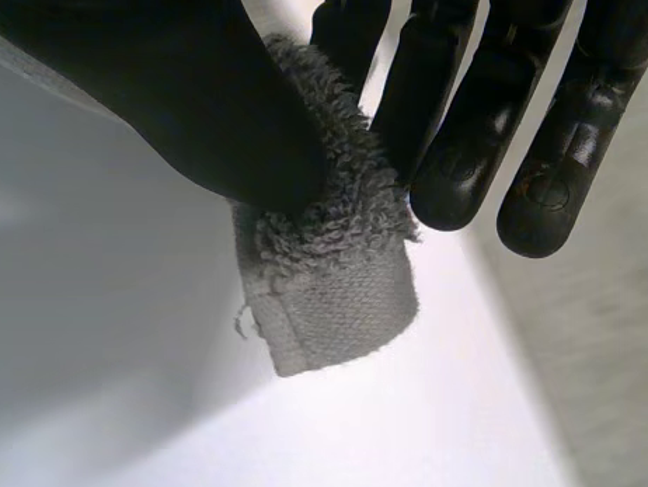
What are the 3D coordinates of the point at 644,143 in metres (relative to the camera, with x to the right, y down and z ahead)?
(0.307, -0.096, 0.505)

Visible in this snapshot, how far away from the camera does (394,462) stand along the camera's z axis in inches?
12.61

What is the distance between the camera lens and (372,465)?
304 millimetres

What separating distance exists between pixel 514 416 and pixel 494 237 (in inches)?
7.57

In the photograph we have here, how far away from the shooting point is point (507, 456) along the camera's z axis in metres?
0.450

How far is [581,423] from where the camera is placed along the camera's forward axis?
0.575m

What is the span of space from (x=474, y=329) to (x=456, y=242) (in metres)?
0.098

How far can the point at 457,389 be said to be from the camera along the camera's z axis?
0.423 m

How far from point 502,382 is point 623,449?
178 millimetres

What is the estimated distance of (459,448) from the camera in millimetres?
386

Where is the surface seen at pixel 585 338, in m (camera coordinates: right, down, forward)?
(0.274, 0.100, 0.559)

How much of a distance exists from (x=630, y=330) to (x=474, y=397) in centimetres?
21.2

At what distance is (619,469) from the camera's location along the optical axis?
22.05 inches

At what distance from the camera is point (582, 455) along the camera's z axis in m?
0.578

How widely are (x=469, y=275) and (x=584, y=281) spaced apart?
4.83 inches

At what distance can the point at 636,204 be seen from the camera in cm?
51.6

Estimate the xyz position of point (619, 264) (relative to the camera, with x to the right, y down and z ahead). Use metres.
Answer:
(0.296, 0.021, 0.531)

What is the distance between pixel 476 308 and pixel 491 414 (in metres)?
0.109
